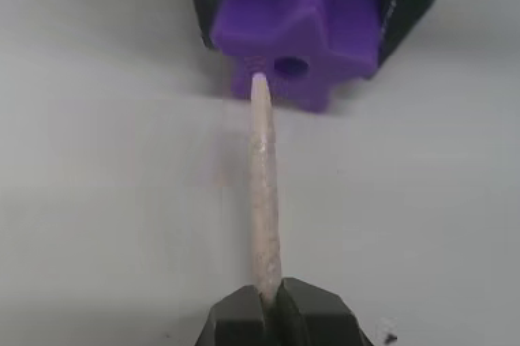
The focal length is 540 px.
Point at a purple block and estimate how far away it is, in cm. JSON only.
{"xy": [296, 21], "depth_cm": 10.3}
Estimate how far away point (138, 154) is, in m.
0.119
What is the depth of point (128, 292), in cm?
11.0
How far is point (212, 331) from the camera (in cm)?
7.4
